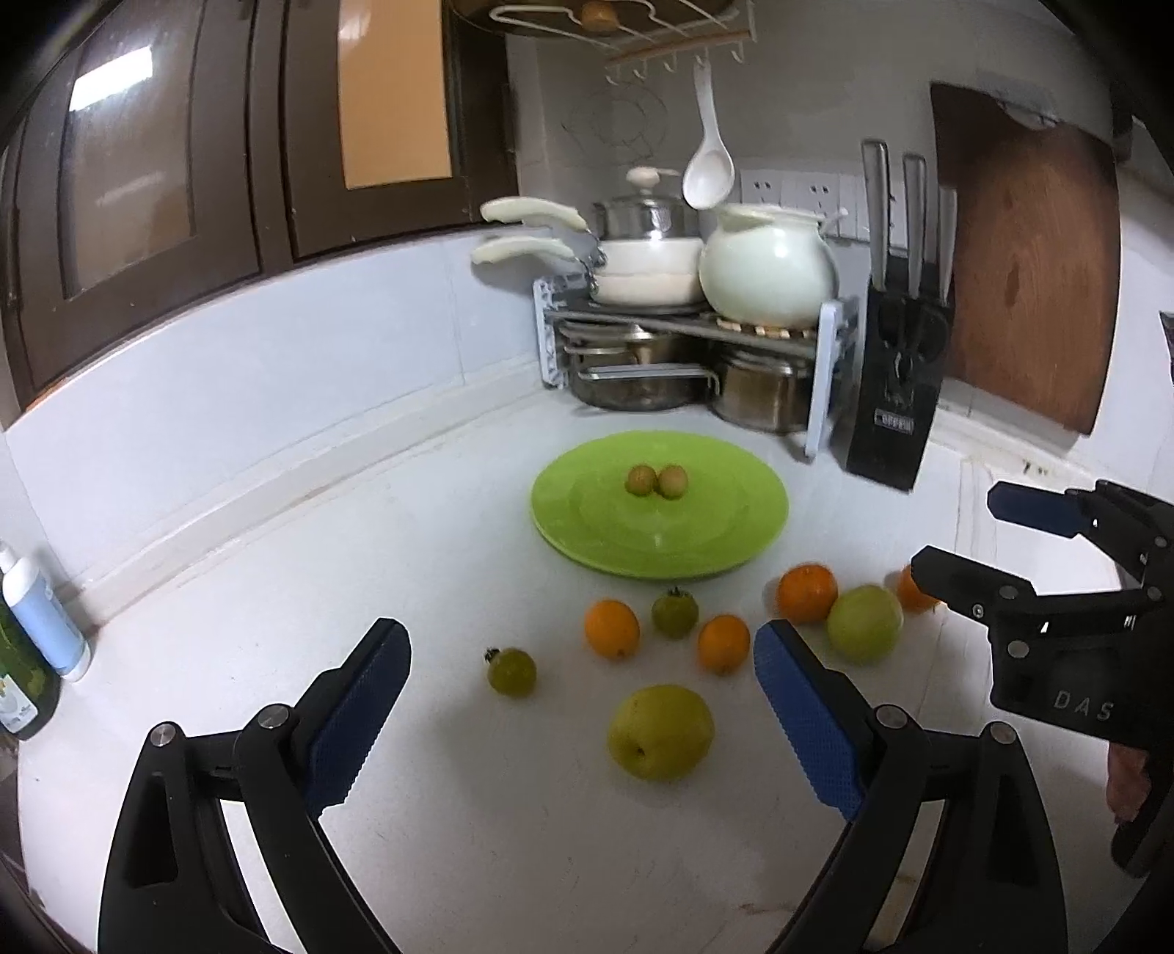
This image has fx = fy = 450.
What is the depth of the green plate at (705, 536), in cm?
37.5
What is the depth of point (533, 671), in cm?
24.1
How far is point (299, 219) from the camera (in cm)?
37.9
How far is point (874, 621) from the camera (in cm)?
21.1
